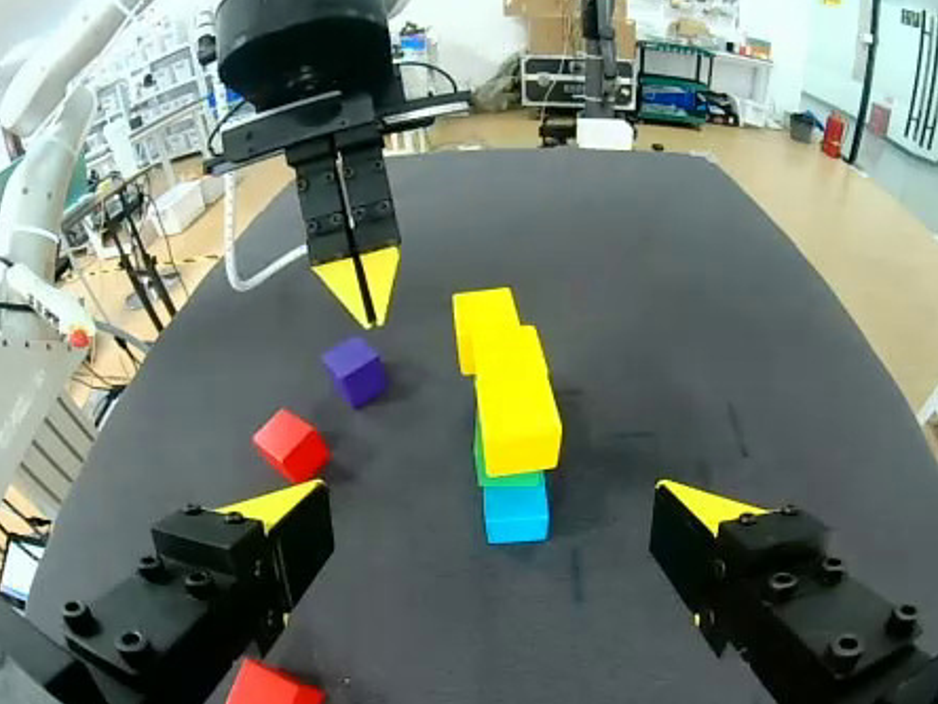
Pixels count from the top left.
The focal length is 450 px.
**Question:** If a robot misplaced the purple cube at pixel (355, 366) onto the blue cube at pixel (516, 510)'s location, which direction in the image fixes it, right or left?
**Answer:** left

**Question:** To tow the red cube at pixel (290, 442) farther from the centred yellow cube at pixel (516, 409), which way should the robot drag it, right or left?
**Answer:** left

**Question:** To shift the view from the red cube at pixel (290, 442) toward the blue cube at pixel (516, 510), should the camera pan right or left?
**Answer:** right

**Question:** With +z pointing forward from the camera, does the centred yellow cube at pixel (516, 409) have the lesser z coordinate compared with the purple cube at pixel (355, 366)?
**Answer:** yes

